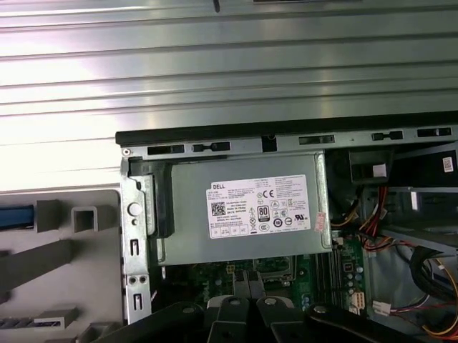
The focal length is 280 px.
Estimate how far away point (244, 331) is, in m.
0.087
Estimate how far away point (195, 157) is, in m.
0.209
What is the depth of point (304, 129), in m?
0.210
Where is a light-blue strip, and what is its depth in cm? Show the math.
Pixel: (16, 217)
Opposite edges: (16, 206), (17, 229)
Size in the image = sqrt((17 - 16)**2 + (229 - 206)**2) = 23 px
Actual size ~ 2.5 cm
Depth = focal length * actual size / size in the image = 280 * 2.5 / 23 = 30.4 cm
